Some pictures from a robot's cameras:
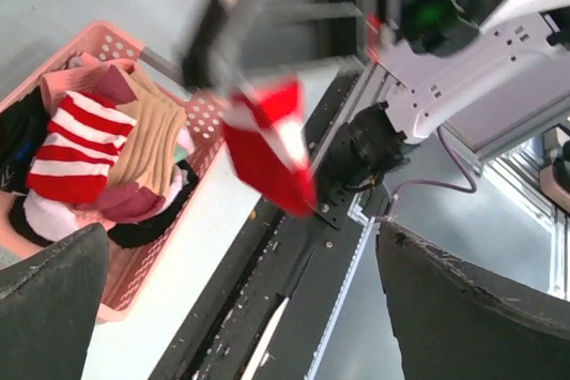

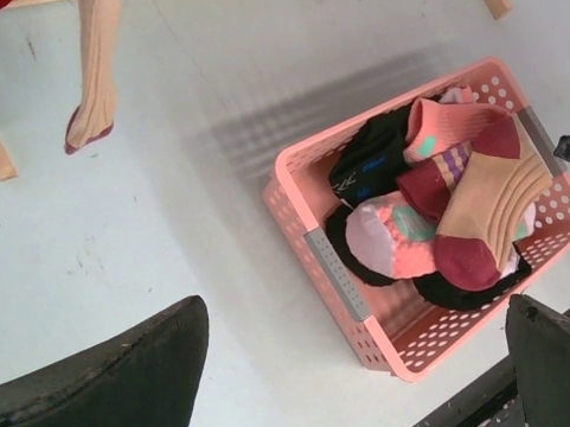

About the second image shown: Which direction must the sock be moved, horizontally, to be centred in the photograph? left
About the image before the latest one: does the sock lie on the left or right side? left
